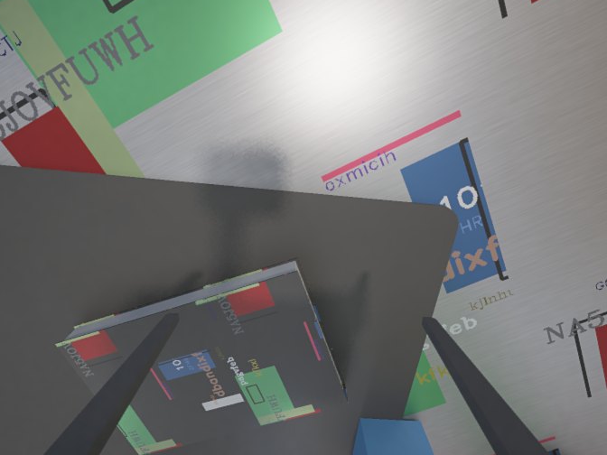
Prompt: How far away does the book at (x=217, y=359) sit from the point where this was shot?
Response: 21 cm from the camera.

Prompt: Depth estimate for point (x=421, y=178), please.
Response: 19 cm or so.

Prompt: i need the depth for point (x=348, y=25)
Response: Point (x=348, y=25) sits about 16 cm away.

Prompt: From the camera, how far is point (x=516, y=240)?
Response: Its depth is about 21 cm.

